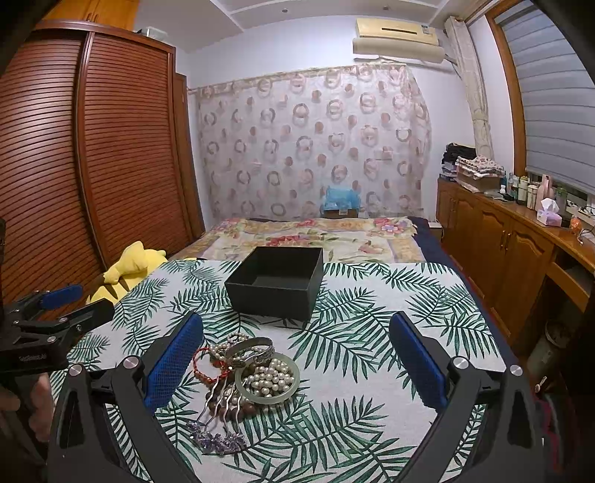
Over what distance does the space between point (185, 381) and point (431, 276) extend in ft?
1.435

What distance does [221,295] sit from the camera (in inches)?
15.68

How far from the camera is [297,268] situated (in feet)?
1.393

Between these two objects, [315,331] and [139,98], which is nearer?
[315,331]

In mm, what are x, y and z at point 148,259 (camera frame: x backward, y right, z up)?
(-727, -550, -34)

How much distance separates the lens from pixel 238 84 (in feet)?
5.928

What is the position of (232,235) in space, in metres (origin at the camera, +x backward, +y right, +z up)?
(-1.452, -0.413, 0.099)

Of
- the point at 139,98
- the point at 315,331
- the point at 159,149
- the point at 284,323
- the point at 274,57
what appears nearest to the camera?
the point at 315,331

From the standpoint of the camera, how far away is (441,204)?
186.0cm

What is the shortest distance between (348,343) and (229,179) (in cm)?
228.8

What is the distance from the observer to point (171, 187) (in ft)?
4.113

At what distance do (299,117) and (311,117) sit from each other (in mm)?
112

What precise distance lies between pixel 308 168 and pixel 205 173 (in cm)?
111.6

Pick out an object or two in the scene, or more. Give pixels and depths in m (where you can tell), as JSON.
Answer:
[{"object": "open black cardboard box", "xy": [277, 284]}, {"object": "silver hair comb", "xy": [238, 405], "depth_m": 0.196}]

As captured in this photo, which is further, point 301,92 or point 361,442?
point 301,92

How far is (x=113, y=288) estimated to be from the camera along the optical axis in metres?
0.587

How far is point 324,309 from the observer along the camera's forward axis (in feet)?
1.124

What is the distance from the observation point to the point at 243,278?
38.5cm
